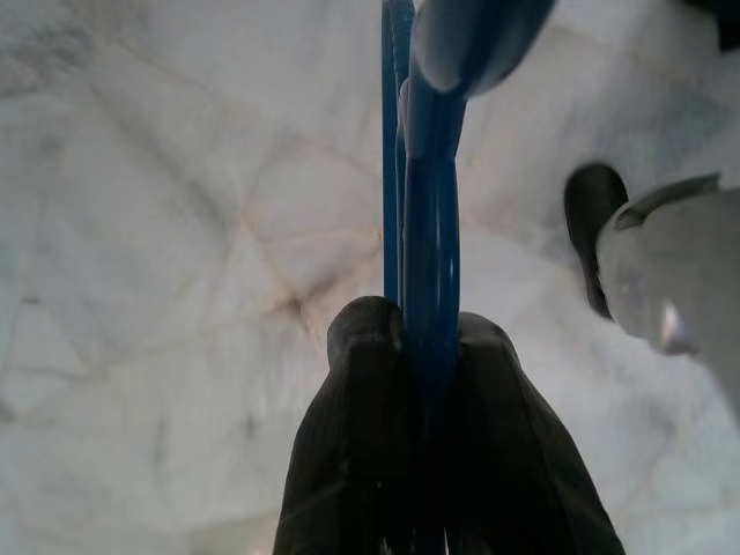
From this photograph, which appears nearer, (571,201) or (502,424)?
(502,424)

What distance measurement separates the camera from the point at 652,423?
2.073 feet

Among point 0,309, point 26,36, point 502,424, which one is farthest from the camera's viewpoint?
point 0,309

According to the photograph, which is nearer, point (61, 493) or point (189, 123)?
point (189, 123)

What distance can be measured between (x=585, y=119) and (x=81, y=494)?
3.418 feet

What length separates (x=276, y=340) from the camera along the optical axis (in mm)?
719

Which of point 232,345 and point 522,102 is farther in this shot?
point 232,345

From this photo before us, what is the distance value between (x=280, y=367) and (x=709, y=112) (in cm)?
65.5

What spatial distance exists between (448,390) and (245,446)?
76.4 centimetres

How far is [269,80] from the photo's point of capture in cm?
62.3

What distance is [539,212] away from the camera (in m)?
0.60

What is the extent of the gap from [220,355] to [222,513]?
0.961ft

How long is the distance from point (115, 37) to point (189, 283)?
0.36 meters

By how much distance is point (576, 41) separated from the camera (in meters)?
0.55

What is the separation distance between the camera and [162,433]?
31.45 inches

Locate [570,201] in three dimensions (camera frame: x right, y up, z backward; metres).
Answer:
(0.250, 0.097, -0.583)

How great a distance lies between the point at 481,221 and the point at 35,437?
0.89 meters

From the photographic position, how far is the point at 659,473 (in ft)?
2.12

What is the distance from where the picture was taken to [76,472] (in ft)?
2.82

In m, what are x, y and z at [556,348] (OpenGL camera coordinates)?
(0.252, -0.095, -0.631)

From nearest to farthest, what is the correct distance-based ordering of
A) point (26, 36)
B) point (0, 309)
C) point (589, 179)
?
1. point (589, 179)
2. point (26, 36)
3. point (0, 309)

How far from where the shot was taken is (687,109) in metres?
0.55

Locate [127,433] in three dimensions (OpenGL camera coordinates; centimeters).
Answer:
(-42.8, -27.1, -81.9)
